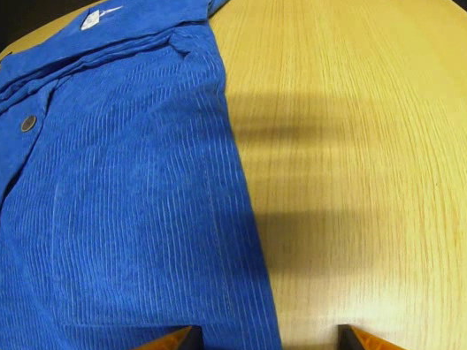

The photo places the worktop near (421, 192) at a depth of 0.145 meters.
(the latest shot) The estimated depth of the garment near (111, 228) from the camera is 0.164 meters.
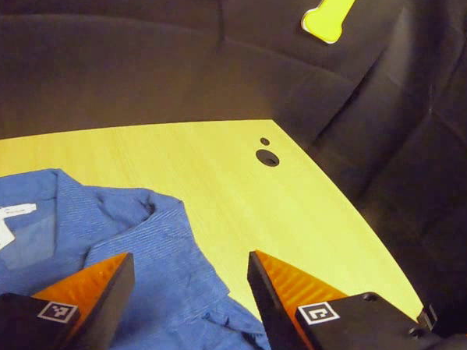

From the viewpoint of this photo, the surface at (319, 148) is 0.784 meters away.
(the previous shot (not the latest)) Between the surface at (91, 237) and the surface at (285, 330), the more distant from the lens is the surface at (91, 237).
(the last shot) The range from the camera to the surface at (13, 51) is 0.167 meters.
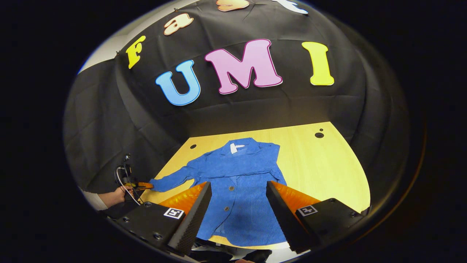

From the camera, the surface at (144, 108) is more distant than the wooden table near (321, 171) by 0.411 meters.
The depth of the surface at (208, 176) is 0.510 meters.
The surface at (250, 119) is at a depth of 0.739 meters.
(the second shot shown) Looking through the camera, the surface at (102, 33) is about 0.229 meters away.
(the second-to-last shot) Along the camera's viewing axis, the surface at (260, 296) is 0.116 meters out.
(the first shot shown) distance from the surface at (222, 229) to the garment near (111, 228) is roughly 0.072 meters
